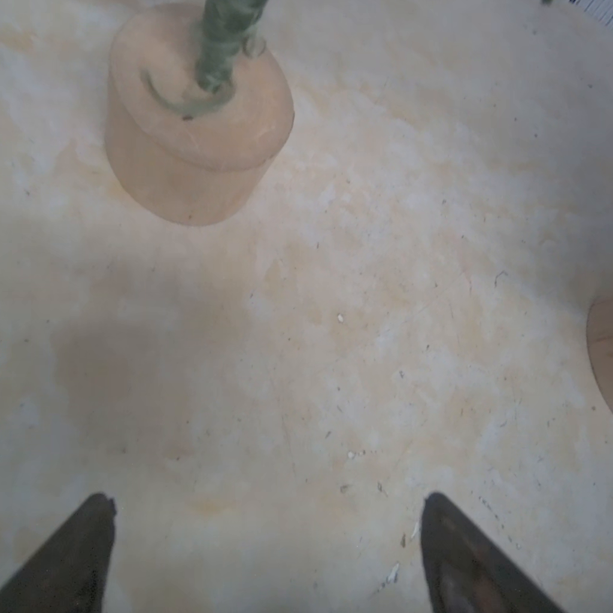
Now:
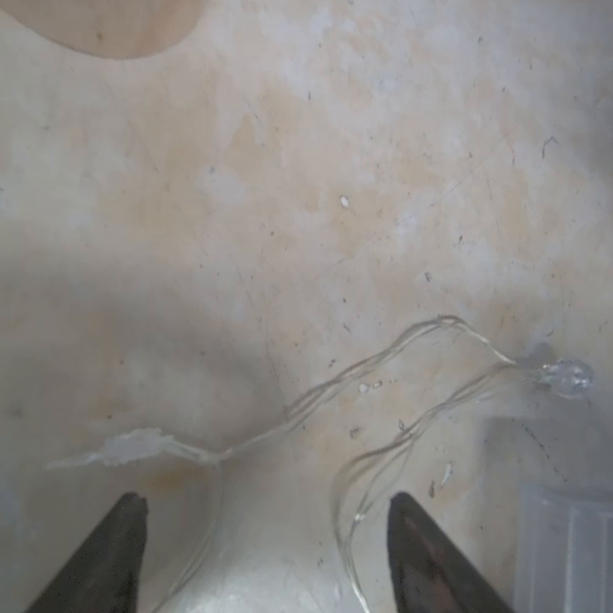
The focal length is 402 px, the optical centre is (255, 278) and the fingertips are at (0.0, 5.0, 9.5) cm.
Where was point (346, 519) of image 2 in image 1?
[335, 555]
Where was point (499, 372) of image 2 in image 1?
[459, 452]
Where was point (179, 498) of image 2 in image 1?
[217, 520]
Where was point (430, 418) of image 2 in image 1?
[402, 483]
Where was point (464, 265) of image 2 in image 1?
[430, 367]
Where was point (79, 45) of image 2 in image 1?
[176, 219]
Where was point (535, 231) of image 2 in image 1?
[489, 343]
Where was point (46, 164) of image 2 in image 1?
[152, 292]
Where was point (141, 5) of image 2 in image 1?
[217, 204]
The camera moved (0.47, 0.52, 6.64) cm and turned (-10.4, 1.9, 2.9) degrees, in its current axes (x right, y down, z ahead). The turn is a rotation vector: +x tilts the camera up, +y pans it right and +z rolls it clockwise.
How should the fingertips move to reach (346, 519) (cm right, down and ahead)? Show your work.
Same point in image 1: (335, 555)
Lens distortion: small, but non-square pixels can throw off triangulation
Depth by eye ≈ 13.1 cm
Right of the camera ≈ 2.9 cm
Down from the camera ≈ 7.3 cm
Offset = (right, down, depth) − fingertips = (2.9, 7.3, 13.1) − (0.0, 5.0, 9.5) = (2.9, 2.3, 3.6) cm
Between the fingers? no
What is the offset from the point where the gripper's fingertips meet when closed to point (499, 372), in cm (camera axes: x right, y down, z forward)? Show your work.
Same point in image 1: (459, 452)
Lens distortion: small
Corrected for the turn = (459, 452) rotated by (10.4, -1.9, -2.9) degrees = (438, 360)
Disparity in x = 438 − 499 = -61 px
Pixels from centre = 438 − 255 = 183 px
Depth = (focal length × move right − pixels from centre × move ahead) ÷ disparity = (402 × 0.47 − 183 × 6.64) ÷ (-61) = (188.94 − 1215.12) ÷ (-61) = -1026.18 ÷ (-61) = 16.8 cm
Right of the camera ≈ 10.1 cm
Down from the camera ≈ 3.7 cm
Offset = (right, down, depth) − fingertips = (10.1, 3.7, 16.8) − (0.0, 5.0, 9.5) = (10.1, -1.3, 7.3) cm
Between the fingers? no
